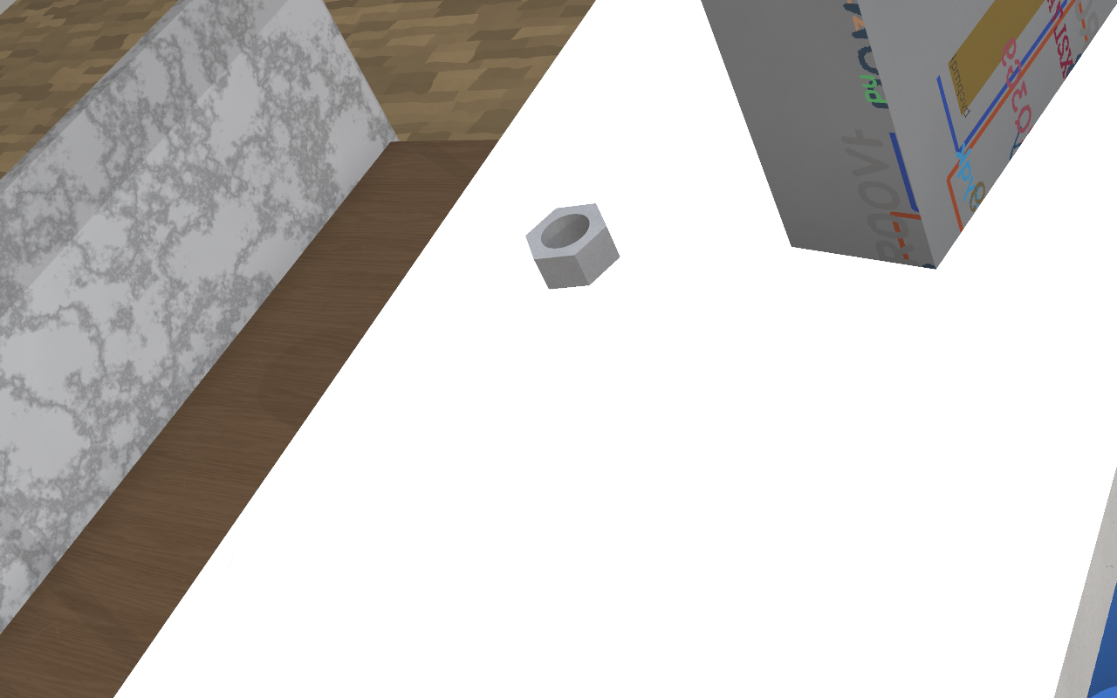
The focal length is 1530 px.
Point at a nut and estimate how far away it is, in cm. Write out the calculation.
Pixel: (572, 246)
Edge pixels: (536, 263), (608, 230)
Size in pixels = √((608 - 536)² + (263 - 230)²) = 79 px
True size ≈ 1.9 cm
Depth = focal length × true size / size in pixels = 1530 × 1.9 / 79 = 36.8 cm
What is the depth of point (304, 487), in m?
0.356
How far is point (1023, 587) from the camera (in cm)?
26.2
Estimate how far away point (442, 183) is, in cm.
156.3
